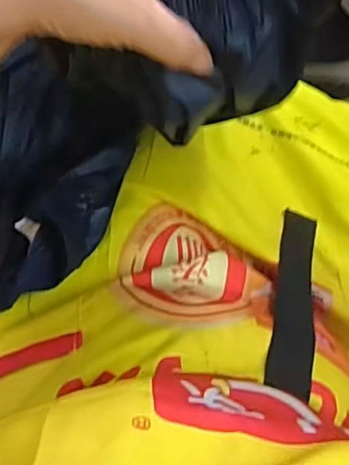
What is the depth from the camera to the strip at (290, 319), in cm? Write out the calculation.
Edges: (303, 216), (286, 394)
Real span across the line of sight ≈ 14.1 cm
Span in the image = sqrt((303 - 286)^2 + (394 - 216)^2) = 179 px
Focal length ≈ 550 px
Depth = focal length * real span / span in the image = 550 * 14.1 / 179 = 43.3 cm
